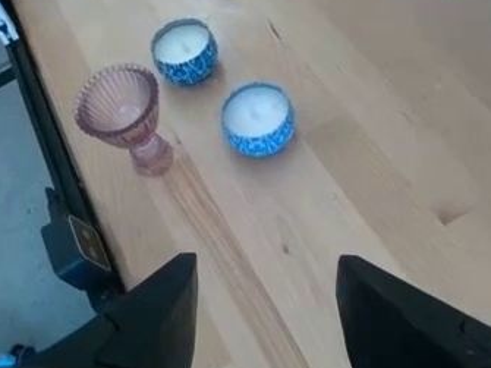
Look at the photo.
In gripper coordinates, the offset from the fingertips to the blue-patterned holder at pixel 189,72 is 5 cm to the left, 1 cm up and 36 cm forward.
